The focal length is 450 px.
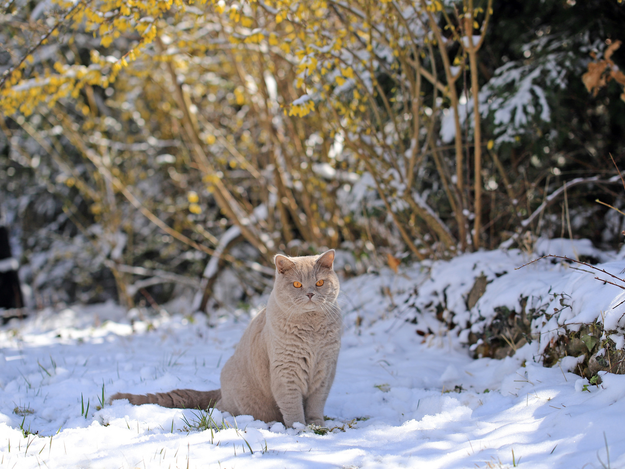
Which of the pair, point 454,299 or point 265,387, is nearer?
point 265,387

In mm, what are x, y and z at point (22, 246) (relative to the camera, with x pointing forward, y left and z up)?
(8822, 5651, -240)

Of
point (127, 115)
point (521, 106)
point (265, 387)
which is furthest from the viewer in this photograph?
point (127, 115)

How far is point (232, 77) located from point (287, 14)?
2881mm

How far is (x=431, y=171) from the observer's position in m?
4.98

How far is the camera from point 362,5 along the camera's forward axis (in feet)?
11.2

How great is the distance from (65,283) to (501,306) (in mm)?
8729

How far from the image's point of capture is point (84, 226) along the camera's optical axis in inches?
334

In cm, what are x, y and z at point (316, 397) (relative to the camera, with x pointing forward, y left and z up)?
(258, -2, -94)

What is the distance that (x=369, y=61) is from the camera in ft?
12.3

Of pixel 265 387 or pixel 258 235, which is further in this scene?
pixel 258 235

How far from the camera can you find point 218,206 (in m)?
8.11

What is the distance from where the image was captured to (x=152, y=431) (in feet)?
7.30

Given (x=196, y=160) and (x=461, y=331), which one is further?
(x=196, y=160)

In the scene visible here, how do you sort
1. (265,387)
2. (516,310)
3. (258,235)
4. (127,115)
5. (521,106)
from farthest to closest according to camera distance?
(127,115) → (258,235) → (521,106) → (516,310) → (265,387)

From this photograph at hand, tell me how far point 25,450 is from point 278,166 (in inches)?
165

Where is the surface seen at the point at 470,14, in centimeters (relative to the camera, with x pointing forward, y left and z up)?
(307, -109, 151)

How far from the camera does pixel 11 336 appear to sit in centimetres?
474

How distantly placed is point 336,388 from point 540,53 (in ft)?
11.3

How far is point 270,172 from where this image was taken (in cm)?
596

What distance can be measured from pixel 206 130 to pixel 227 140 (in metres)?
0.37

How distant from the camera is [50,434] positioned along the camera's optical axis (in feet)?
7.48

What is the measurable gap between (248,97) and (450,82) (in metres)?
2.88
